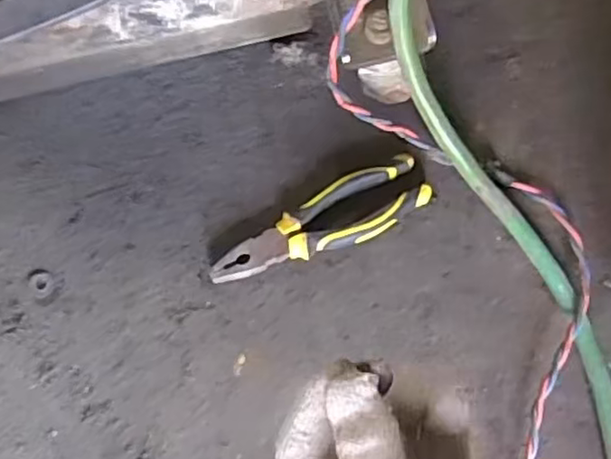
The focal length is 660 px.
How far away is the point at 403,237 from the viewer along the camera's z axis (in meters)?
0.569

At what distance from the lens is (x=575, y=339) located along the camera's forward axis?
0.523 metres

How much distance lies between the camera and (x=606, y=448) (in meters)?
0.506

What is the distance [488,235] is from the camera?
56.6 cm

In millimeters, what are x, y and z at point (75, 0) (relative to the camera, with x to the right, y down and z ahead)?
(-178, -178, 508)

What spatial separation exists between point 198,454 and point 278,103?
31.6 centimetres

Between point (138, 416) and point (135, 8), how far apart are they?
34.7 cm

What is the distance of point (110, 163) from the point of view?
60.2 centimetres

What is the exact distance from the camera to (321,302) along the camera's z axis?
559mm

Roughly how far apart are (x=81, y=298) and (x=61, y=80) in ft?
0.688

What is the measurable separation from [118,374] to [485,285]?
12.36 inches

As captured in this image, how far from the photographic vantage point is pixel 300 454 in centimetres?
28.2

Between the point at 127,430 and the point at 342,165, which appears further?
the point at 342,165

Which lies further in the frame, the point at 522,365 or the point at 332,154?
the point at 332,154

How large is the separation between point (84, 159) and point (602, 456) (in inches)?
19.85

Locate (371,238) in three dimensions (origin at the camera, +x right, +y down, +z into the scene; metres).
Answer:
(0.057, 0.007, 0.559)

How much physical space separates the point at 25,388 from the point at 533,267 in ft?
1.424

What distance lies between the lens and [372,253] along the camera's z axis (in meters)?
0.567

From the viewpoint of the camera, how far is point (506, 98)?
600 mm

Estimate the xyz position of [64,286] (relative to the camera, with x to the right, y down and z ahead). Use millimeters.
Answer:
(-208, 49, 568)

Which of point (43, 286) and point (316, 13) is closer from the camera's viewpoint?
point (43, 286)
